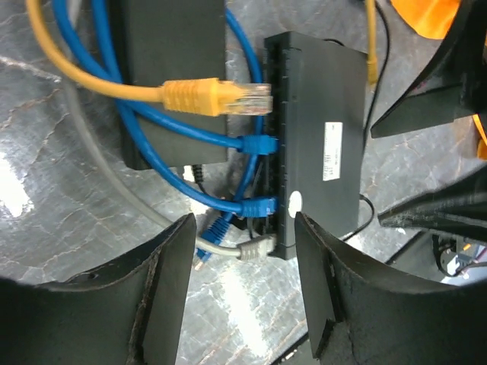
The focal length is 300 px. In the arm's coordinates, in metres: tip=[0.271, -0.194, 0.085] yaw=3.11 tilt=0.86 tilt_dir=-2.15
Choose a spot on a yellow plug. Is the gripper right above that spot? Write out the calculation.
Yellow plug: pixel (228, 98)
Going straight down, the gripper lands at: (209, 203)
Offset right in the image ~ -0.016 m (as if seen from straight overhead; perspective puts the point's pixel right of the landing spot)
Offset up in the image ~ 0.058 m
Image right, in the arm's axes = (cos(yaw), sin(yaw)) = (cos(3.11), sin(3.11)) = (-1.000, 0.032)
Image up, in the arm's axes = (-sin(yaw), cos(yaw)) = (-0.032, -1.000)
Move = offset right * image right + offset up * image up = -0.016 * (-1.000, 0.032) + 0.058 * (-0.032, -1.000) = (0.014, -0.059) m
New position = tip + move = (0.271, -0.194) + (0.014, -0.059) = (0.285, -0.253) m
Distance to move = sqrt(0.014**2 + (-0.059)**2) = 0.061 m
Lined up (within 0.02 m)? 0.061 >= 0.02, so no
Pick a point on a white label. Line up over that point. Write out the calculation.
White label: pixel (332, 150)
Going straight down, the gripper lands at: (209, 203)
Offset right in the image ~ 0.110 m
Offset up in the image ~ 0.029 m
Image right, in the arm's axes = (cos(yaw), sin(yaw)) = (cos(3.11), sin(3.11)) = (-1.000, 0.032)
Image up, in the arm's axes = (-sin(yaw), cos(yaw)) = (-0.032, -1.000)
Move = offset right * image right + offset up * image up = 0.110 * (-1.000, 0.032) + 0.029 * (-0.032, -1.000) = (-0.111, -0.025) m
New position = tip + move = (0.271, -0.194) + (-0.111, -0.025) = (0.160, -0.219) m
Distance to move = sqrt((-0.111)**2 + (-0.025)**2) = 0.114 m
Lined up before moving (within 0.02 m)? 0.114 >= 0.02, so no
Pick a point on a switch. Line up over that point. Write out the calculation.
Switch: pixel (319, 114)
Going straight down, the gripper lands at: (209, 203)
Offset right in the image ~ 0.091 m
Offset up in the image ~ 0.057 m
Image right, in the arm's axes = (cos(yaw), sin(yaw)) = (cos(3.11), sin(3.11)) = (-1.000, 0.032)
Image up, in the arm's axes = (-sin(yaw), cos(yaw)) = (-0.032, -1.000)
Move = offset right * image right + offset up * image up = 0.091 * (-1.000, 0.032) + 0.057 * (-0.032, -1.000) = (-0.093, -0.054) m
New position = tip + move = (0.271, -0.194) + (-0.093, -0.054) = (0.178, -0.248) m
Distance to move = sqrt((-0.093)**2 + (-0.054)**2) = 0.108 m
Lined up before moving (within 0.02 m)? 0.108 >= 0.02, so no
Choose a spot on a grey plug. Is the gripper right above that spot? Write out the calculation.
Grey plug: pixel (256, 248)
Going straight down, the gripper lands at: (209, 203)
Offset right in the image ~ 0.034 m
Offset up in the image ~ -0.036 m
Image right, in the arm's axes = (cos(yaw), sin(yaw)) = (cos(3.11), sin(3.11)) = (-1.000, 0.032)
Image up, in the arm's axes = (-sin(yaw), cos(yaw)) = (-0.032, -1.000)
Move = offset right * image right + offset up * image up = 0.034 * (-1.000, 0.032) + (-0.036) * (-0.032, -1.000) = (-0.033, 0.037) m
New position = tip + move = (0.271, -0.194) + (-0.033, 0.037) = (0.238, -0.157) m
Distance to move = sqrt((-0.033)**2 + 0.037**2) = 0.050 m
Lined up (within 0.02 m)? 0.050 >= 0.02, so no
